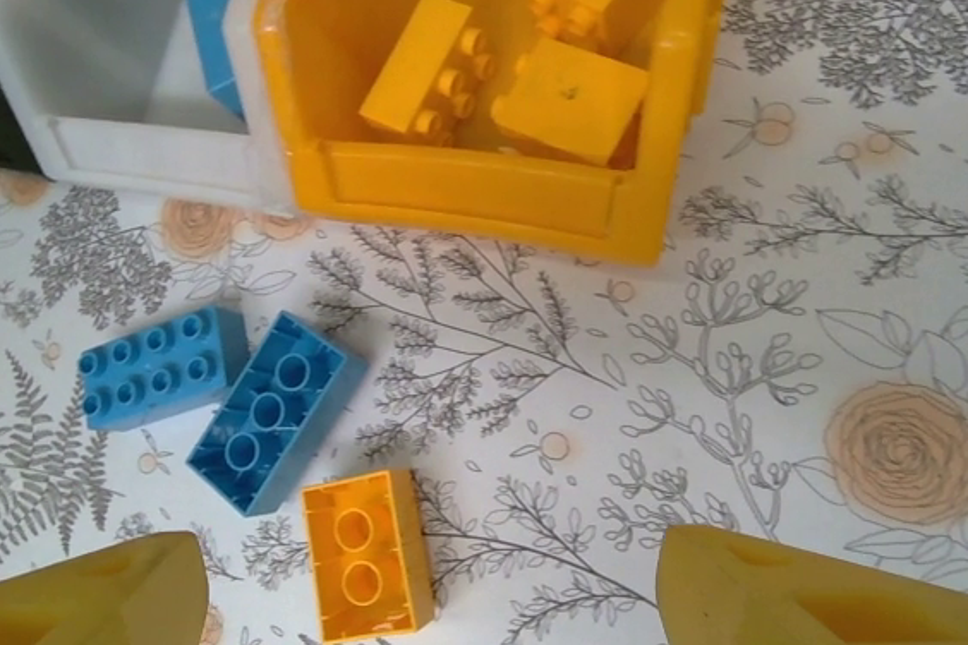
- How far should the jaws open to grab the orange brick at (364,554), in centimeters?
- I'd estimate 3.7 centimeters.
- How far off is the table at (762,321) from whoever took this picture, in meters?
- Close to 0.204 meters.
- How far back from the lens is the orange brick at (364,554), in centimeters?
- About 20.8 centimeters from the camera.
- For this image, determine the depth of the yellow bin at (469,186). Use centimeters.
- 20.1 centimeters.
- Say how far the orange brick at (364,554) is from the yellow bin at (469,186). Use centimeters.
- They're about 11.8 centimeters apart.
